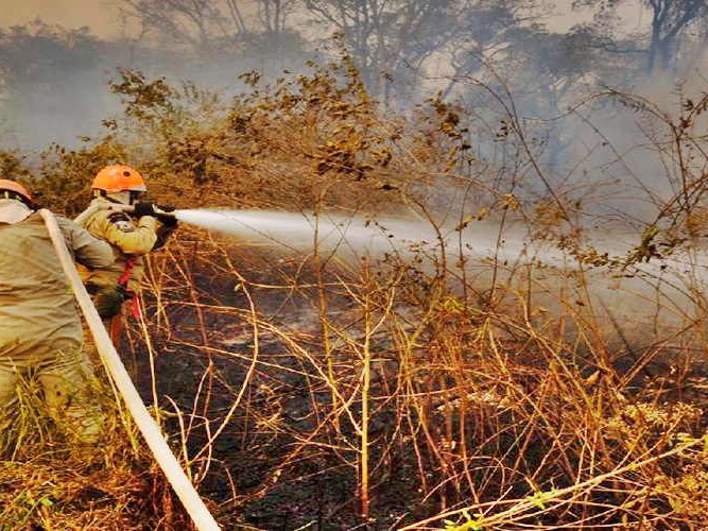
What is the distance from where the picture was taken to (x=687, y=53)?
66.8 feet

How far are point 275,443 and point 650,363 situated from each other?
2.82 m

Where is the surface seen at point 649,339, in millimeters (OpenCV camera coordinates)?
(2491, 626, 5607)

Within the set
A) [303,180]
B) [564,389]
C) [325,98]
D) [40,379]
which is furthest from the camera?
[303,180]

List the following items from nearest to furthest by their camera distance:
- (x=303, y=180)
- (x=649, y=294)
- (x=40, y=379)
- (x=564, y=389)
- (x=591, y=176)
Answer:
(x=564, y=389) → (x=40, y=379) → (x=303, y=180) → (x=649, y=294) → (x=591, y=176)

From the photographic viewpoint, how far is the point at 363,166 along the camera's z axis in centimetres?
342

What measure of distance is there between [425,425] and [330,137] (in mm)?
2199

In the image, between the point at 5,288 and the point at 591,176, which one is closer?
the point at 5,288

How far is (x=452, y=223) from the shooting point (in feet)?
28.7

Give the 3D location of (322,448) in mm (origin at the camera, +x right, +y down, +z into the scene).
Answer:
(-175, 991, 3438)

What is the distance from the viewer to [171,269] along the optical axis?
234 inches

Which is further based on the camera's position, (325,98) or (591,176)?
(591,176)

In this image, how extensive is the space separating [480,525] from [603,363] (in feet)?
4.30

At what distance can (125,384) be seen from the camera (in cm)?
217

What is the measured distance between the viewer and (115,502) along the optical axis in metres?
2.25

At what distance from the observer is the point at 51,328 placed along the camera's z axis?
125 inches

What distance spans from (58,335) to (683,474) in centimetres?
291

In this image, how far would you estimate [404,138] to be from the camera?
4656 mm

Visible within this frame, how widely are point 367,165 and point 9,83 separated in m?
30.7

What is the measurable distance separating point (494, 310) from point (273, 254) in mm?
4225

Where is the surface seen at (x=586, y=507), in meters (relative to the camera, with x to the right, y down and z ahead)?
(0.92, 0.96, 2.62)

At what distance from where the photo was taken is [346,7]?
24269 mm

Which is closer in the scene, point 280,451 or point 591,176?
point 280,451
